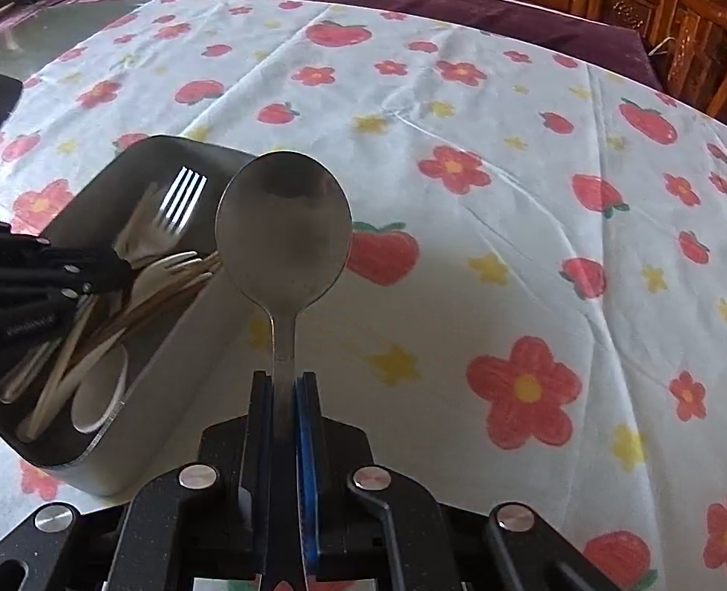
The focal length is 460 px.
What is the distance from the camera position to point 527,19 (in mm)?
838

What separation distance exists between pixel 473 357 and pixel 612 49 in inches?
36.03

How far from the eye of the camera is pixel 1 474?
0.606ft

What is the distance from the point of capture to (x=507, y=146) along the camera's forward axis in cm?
36.7

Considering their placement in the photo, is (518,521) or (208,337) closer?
(518,521)

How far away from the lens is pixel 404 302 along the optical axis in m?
0.271

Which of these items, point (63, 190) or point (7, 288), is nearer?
point (7, 288)

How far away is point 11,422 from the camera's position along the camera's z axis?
19.0 cm

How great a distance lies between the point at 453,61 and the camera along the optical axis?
45.6 cm

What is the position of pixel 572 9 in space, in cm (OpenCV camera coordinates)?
(55.9, -69.0, 90.6)

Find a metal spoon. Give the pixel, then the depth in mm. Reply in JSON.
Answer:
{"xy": [284, 227], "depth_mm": 138}

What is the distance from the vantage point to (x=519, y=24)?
81.7cm

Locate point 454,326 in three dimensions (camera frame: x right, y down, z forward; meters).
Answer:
(0.053, 0.018, 0.263)

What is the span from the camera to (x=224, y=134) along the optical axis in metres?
0.361

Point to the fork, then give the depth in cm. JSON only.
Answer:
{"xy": [178, 204], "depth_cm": 26.2}

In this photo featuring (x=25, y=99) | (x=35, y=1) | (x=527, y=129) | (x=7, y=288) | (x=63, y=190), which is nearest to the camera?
(x=7, y=288)

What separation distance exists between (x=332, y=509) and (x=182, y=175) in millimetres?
255

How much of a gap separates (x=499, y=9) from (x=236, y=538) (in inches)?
43.30

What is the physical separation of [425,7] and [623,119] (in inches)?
23.84
